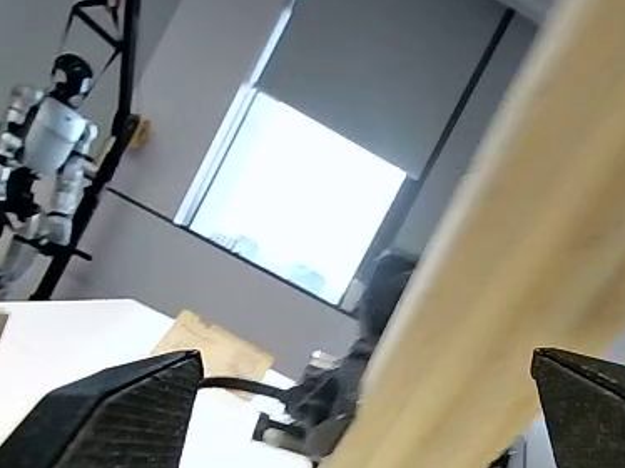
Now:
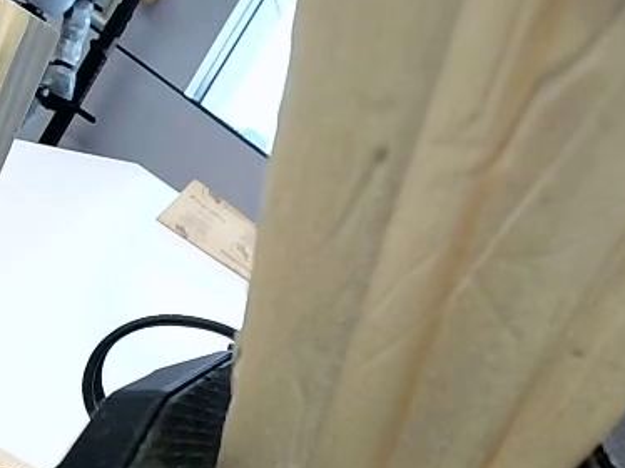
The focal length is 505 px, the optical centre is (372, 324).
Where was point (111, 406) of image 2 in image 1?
on the gripper
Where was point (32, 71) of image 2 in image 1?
out of view
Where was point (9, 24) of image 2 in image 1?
out of view
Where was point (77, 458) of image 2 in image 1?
on the gripper
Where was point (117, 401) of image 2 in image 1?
on the gripper
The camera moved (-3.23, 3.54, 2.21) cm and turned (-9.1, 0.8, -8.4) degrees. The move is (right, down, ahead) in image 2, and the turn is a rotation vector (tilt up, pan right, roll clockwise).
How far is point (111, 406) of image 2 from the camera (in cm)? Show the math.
In image 1: it moves with the camera, so can't triangulate
Estimated depth ~ 6.6 cm
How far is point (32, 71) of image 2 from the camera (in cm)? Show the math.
In image 1: out of view, so can't triangulate
Estimated depth ~ 15.1 cm
